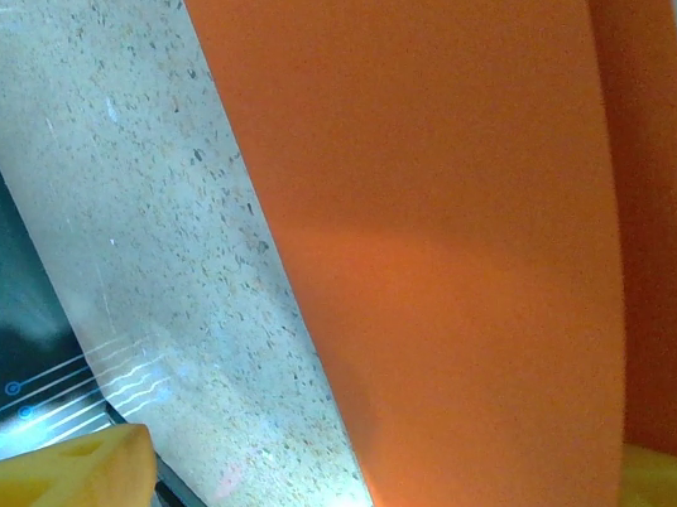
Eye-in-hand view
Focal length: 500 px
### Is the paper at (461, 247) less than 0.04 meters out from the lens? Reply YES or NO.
NO

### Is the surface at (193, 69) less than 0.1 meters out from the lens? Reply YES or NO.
NO

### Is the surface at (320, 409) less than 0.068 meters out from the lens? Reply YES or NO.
NO

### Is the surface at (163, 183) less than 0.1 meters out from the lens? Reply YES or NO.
NO

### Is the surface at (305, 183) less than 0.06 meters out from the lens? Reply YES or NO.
NO

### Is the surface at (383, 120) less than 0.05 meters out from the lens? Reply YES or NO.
NO

